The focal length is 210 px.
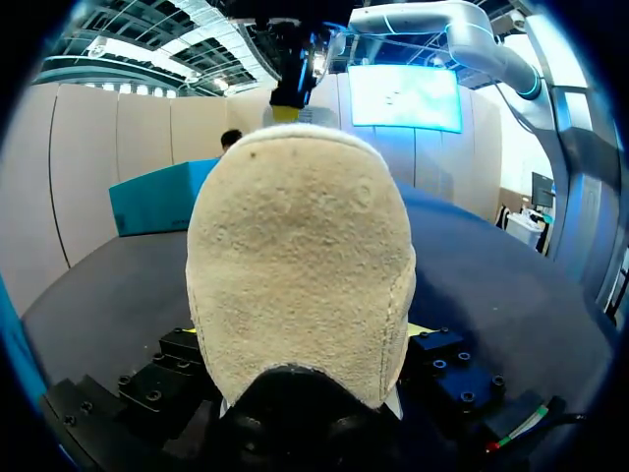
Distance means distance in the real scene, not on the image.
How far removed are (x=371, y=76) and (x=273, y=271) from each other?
2.15 meters

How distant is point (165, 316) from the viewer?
15.0 centimetres

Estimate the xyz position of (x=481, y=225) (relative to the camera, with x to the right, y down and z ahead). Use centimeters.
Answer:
(35.4, -3.2, 33.1)

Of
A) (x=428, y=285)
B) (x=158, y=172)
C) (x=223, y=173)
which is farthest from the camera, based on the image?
(x=158, y=172)

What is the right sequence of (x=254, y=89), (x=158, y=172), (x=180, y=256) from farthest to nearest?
(x=254, y=89), (x=158, y=172), (x=180, y=256)

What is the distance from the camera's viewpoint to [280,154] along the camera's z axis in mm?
48

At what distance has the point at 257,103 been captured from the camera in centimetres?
214.8

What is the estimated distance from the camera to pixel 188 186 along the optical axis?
0.35 m

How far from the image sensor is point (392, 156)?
1.95 meters

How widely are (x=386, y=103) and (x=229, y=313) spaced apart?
6.770ft

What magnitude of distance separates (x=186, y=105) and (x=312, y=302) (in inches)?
112.26

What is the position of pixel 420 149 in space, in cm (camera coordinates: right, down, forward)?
(112.1, -95.1, 181.5)

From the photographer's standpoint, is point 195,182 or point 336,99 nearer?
point 195,182

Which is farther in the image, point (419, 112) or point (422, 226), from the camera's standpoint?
point (419, 112)

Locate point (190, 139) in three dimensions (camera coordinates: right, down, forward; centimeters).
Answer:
(-149.3, -124.0, 199.0)

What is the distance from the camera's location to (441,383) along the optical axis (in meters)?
0.04

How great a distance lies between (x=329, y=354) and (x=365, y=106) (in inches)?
81.74

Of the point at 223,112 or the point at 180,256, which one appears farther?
the point at 223,112

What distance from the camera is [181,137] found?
1.90 m

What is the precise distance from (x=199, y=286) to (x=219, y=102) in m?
3.01

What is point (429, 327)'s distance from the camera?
0.429 ft

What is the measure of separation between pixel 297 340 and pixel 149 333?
168 mm

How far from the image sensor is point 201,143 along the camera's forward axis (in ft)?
6.96
